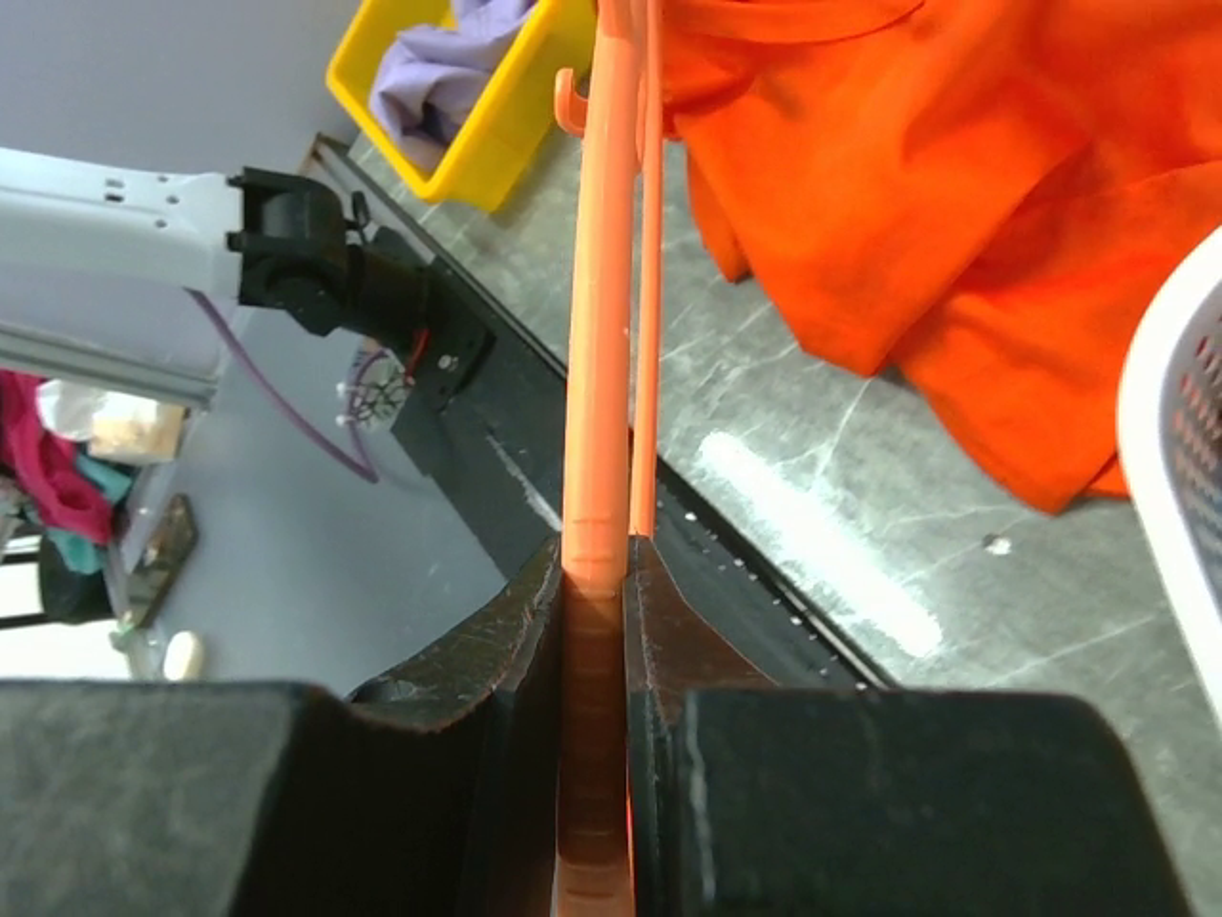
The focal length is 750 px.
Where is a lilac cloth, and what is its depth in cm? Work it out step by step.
Pixel: (434, 71)
Edges: (397, 37), (483, 88)
Apparent span = sqrt((483 - 397)^2 + (88 - 37)^2) = 100 px
Real span: about 6.7 cm
Distance from the camera = focal length * real span / apparent span = 750 * 6.7 / 100 = 50.2 cm
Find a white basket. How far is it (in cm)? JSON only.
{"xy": [1169, 411], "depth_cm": 21.4}
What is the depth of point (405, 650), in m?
0.526
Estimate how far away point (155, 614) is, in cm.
79.8
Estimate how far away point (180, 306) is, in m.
0.766
